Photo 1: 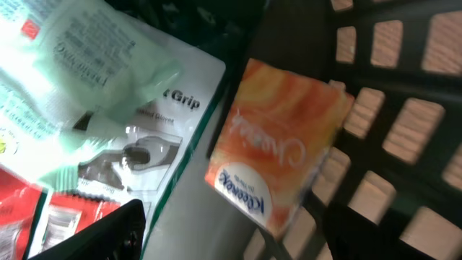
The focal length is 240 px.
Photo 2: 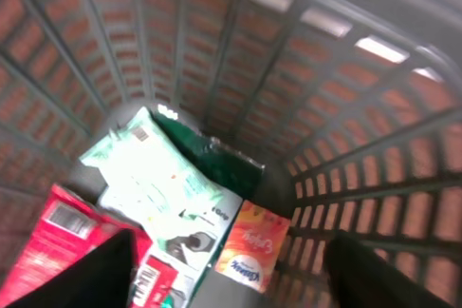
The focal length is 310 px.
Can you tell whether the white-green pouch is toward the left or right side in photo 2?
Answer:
Left.
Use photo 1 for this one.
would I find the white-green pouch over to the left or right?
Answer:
Left.
